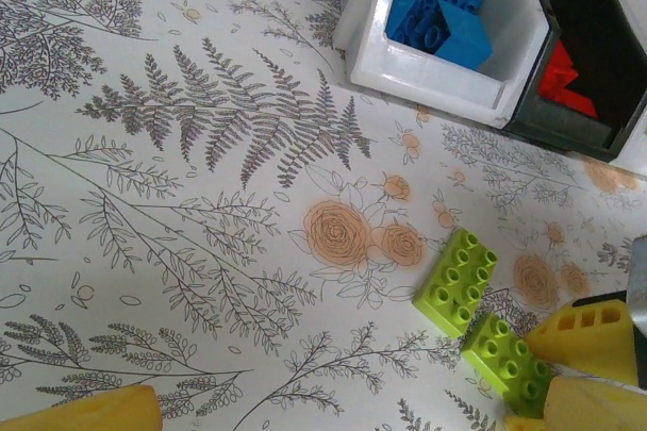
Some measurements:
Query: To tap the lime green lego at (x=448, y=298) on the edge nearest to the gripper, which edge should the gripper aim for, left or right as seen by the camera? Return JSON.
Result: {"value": "left"}
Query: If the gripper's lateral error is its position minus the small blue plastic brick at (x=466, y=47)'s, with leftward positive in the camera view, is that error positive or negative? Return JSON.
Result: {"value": "positive"}
